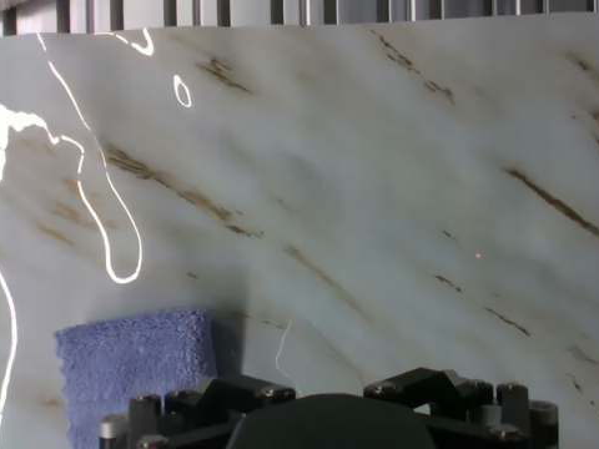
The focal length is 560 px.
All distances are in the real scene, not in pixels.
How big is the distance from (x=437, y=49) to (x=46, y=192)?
31.1cm

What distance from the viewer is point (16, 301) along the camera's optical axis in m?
0.437

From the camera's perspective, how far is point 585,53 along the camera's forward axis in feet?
1.353

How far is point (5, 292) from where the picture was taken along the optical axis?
43.7 cm

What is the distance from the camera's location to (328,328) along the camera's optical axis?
1.394 ft

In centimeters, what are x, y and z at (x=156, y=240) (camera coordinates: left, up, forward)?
(10.6, -1.2, 43.1)

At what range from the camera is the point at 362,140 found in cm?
42.1

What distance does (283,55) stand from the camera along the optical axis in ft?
1.393

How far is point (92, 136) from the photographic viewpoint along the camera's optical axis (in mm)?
433

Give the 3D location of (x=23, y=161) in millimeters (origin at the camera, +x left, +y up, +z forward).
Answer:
(204, 47, 435)

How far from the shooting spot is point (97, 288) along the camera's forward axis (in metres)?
0.434

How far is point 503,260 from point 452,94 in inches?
5.16

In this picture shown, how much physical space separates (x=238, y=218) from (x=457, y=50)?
208mm

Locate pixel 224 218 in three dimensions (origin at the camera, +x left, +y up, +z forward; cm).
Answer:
(5.6, 0.4, 42.8)

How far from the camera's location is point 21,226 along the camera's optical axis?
43.6 centimetres

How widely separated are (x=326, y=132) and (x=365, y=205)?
0.062 metres

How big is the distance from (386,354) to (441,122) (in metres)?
0.180

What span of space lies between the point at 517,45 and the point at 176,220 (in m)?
0.288
